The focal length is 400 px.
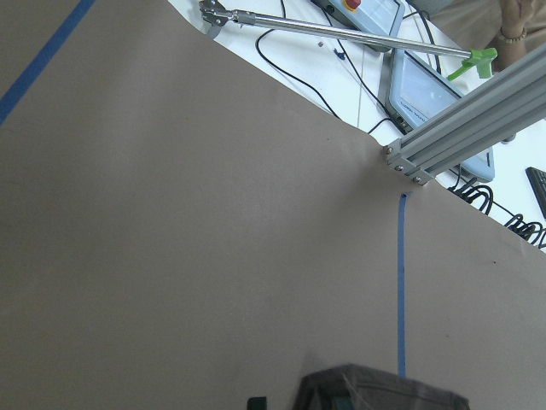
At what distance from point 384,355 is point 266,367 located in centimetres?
13.2

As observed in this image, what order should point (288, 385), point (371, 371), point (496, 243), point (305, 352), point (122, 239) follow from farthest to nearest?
point (496, 243) > point (371, 371) > point (305, 352) > point (288, 385) > point (122, 239)

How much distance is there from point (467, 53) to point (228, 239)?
82.3 cm

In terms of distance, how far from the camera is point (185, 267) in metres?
0.31

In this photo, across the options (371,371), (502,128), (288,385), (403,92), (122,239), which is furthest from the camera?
(403,92)

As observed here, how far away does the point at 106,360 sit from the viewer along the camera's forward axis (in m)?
0.26

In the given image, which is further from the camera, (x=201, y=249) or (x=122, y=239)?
(x=201, y=249)

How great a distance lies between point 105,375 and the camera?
252 mm

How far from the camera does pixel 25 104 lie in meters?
0.29

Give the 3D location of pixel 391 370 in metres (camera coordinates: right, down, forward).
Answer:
(0.112, 0.155, 0.378)

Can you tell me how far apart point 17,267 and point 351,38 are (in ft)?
2.21

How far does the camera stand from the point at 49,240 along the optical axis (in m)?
0.27

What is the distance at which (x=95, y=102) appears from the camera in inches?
12.80

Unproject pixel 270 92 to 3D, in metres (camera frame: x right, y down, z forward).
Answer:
(-0.003, -0.129, 0.446)

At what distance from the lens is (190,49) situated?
1.331 feet

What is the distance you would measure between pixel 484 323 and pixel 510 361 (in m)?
0.06

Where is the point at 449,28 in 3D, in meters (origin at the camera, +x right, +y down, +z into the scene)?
(0.486, -0.494, 1.094)

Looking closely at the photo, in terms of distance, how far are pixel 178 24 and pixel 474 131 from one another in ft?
1.10

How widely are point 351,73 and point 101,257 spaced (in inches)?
24.38

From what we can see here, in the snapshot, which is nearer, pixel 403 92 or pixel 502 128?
pixel 502 128

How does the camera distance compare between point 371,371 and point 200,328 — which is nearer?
point 200,328

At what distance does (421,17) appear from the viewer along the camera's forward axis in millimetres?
1029

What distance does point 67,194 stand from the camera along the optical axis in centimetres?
28.4
